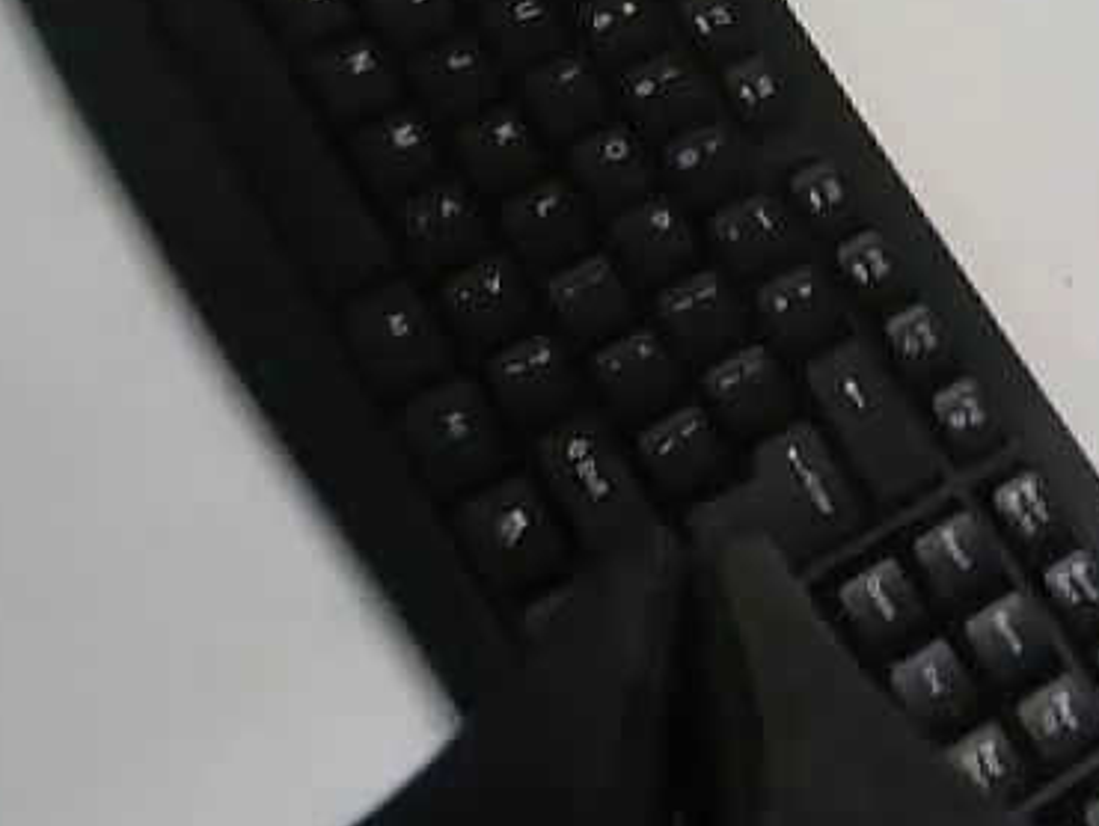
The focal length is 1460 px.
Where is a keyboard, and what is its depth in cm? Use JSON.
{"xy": [506, 179], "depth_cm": 30.9}
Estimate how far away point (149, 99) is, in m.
0.307
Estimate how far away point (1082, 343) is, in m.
0.336
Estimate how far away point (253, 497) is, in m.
0.298
